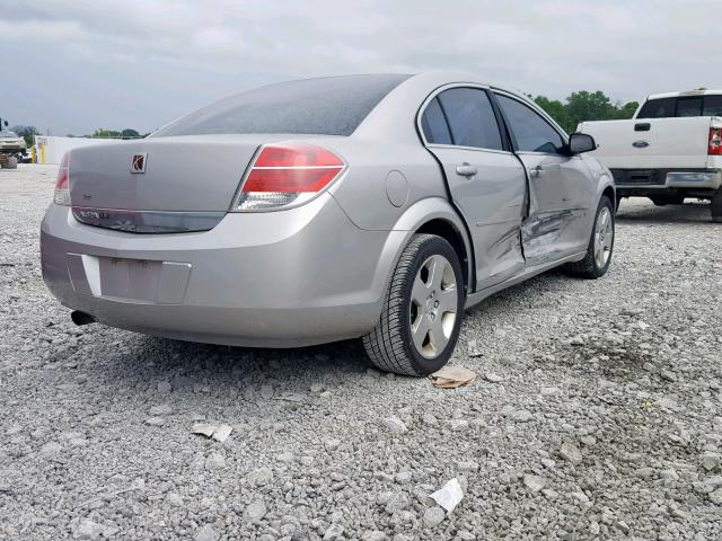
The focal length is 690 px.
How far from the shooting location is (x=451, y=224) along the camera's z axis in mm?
3459

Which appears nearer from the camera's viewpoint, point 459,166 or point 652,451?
point 652,451

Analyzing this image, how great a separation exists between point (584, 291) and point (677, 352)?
62.1 inches

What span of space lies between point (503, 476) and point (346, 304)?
91 centimetres

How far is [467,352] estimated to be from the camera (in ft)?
12.5

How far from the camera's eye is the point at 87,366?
358cm

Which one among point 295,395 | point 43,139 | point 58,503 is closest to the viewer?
point 58,503

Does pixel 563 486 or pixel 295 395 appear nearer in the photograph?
pixel 563 486

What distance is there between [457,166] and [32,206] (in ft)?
33.7

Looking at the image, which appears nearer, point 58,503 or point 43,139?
point 58,503

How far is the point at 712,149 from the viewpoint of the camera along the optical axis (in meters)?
9.12

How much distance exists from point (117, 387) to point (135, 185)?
1.03 meters

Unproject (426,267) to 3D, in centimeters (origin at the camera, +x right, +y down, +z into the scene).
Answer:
(32, -1, 331)

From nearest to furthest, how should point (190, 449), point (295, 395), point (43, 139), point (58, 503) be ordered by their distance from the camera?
point (58, 503)
point (190, 449)
point (295, 395)
point (43, 139)

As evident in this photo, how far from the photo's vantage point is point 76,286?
9.89ft

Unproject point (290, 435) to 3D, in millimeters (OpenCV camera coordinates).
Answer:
(-285, 669, 2777)

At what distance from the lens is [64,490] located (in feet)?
7.68

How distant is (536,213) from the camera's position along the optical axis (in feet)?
14.6

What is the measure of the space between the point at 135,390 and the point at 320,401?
89cm

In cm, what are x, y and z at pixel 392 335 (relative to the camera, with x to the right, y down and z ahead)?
(14, 29, 311)

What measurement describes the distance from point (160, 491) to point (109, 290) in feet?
3.11

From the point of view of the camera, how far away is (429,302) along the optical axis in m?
3.33

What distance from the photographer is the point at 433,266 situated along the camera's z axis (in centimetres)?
332
